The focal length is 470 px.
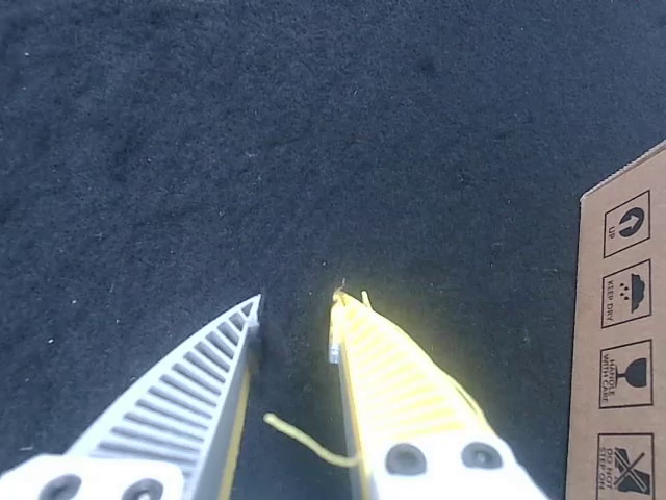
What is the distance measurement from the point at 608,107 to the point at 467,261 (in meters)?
0.139

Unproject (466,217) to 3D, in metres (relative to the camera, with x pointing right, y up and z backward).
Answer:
(0.066, 0.012, -0.216)

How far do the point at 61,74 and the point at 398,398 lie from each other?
187 mm

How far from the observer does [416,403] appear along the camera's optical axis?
0.308 ft

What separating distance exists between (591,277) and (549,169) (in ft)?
0.196

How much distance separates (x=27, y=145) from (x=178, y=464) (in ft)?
0.508

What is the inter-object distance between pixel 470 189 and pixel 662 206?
0.074 meters

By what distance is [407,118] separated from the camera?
0.750 ft

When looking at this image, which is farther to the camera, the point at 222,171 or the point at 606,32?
the point at 606,32

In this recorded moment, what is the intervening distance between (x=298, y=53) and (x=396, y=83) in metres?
0.051

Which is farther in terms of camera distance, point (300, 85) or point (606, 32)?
point (606, 32)

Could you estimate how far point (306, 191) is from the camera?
202 millimetres

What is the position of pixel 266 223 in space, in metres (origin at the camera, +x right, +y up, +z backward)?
(-0.022, 0.008, -0.192)

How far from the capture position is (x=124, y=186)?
18.4 cm

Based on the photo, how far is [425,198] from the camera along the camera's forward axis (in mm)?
214

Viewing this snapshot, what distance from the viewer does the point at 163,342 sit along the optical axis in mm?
167

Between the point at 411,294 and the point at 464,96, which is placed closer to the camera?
the point at 411,294

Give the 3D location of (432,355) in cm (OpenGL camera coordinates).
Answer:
(4.4, -4.4, -18.8)

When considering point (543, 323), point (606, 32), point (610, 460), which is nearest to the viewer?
point (610, 460)

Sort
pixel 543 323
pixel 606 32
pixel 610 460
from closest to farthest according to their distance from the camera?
pixel 610 460
pixel 543 323
pixel 606 32

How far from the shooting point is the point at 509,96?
0.249 meters

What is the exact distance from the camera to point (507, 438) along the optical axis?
183 millimetres

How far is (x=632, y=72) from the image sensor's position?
0.920 feet
